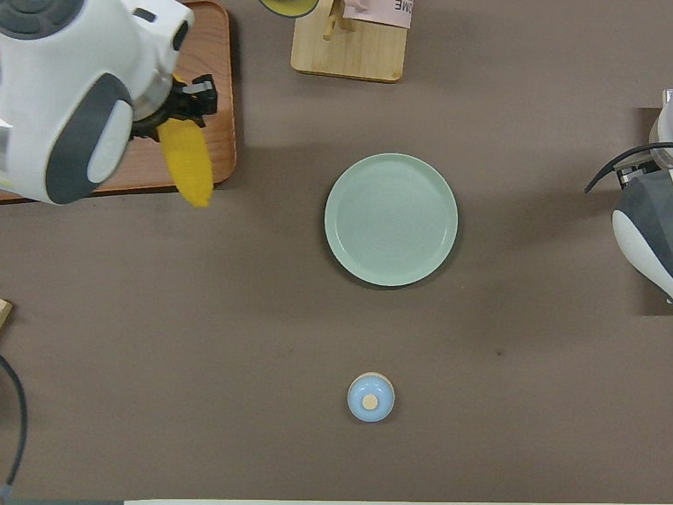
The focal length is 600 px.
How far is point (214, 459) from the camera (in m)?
0.820
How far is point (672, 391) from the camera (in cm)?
83.6
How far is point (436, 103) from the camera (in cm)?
87.3
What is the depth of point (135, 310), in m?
0.839
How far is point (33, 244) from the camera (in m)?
0.845
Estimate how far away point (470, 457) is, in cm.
82.0
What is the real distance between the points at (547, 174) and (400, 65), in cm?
26.3
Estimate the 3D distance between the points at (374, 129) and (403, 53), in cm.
11.7
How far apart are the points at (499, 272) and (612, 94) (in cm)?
30.7
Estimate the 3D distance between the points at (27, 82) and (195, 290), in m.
0.451
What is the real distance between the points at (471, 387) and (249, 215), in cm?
39.3
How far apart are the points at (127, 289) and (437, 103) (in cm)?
51.0
